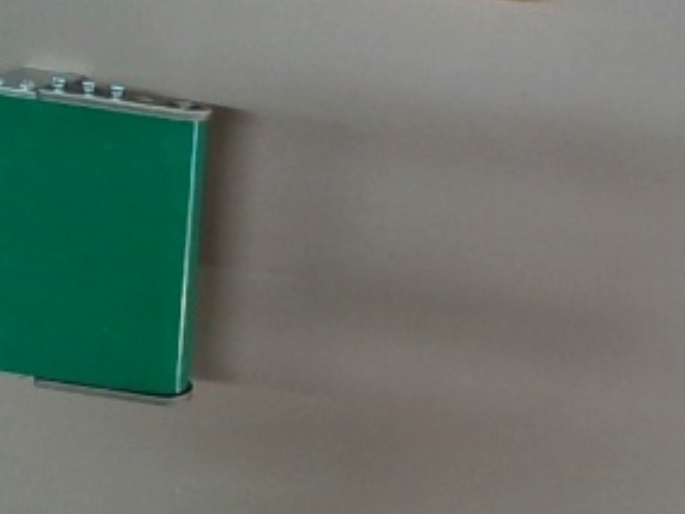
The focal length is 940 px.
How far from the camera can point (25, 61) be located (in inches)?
20.95

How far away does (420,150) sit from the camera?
0.52m

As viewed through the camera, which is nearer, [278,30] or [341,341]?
[278,30]

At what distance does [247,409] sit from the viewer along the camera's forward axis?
1.918 ft

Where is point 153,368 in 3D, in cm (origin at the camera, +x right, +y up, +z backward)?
(-10.0, -5.9, -50.9)

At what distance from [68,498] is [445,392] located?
25.6 cm

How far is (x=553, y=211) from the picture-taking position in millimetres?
523

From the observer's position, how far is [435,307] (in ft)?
1.80

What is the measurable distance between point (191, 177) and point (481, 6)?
17.7 cm

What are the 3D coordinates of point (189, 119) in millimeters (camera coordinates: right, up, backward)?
(-74, 67, -465)

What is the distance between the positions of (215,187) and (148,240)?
6.9 centimetres

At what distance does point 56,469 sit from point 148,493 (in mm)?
60

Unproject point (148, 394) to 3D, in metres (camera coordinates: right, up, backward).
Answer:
(-0.104, -0.074, -0.516)

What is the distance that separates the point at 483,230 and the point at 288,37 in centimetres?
15.3

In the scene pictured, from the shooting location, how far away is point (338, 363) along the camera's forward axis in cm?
56.8

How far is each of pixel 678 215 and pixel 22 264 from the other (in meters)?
0.36

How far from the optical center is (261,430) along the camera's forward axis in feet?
1.93

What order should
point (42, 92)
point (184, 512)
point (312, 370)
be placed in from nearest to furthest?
point (42, 92)
point (312, 370)
point (184, 512)

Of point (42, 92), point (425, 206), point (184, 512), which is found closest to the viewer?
point (42, 92)

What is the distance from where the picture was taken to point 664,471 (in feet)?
1.86

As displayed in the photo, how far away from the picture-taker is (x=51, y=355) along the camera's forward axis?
51.1 cm

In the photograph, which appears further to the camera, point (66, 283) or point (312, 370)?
point (312, 370)

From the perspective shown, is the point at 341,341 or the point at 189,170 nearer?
the point at 189,170
